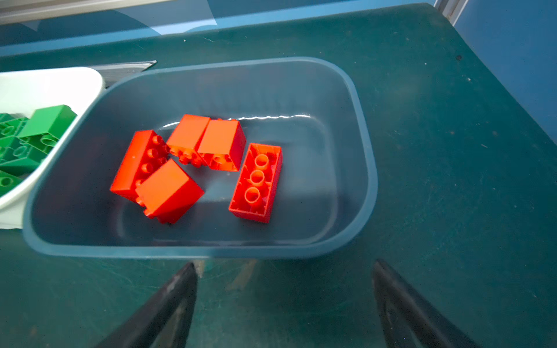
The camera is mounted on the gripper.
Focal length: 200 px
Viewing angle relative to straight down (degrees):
28
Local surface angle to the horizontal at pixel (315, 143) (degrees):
5
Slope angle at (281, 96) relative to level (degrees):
85
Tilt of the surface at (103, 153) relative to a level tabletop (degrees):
82
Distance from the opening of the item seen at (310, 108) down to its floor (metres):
0.064
